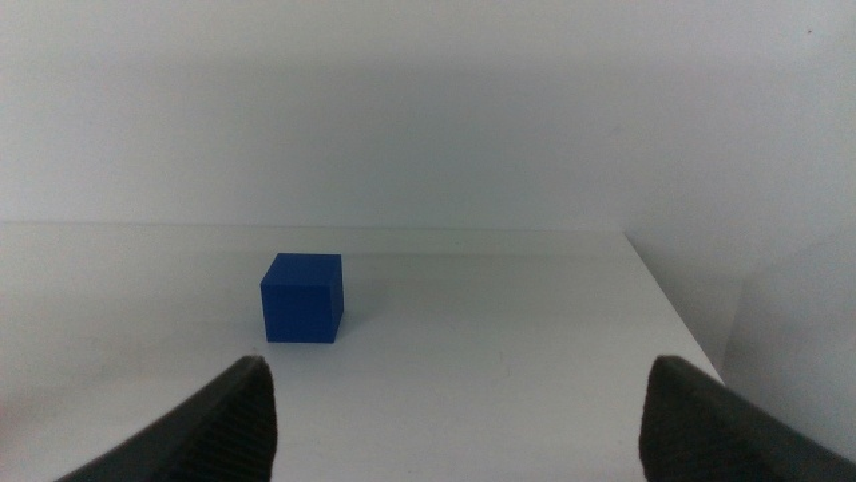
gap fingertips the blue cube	33cm
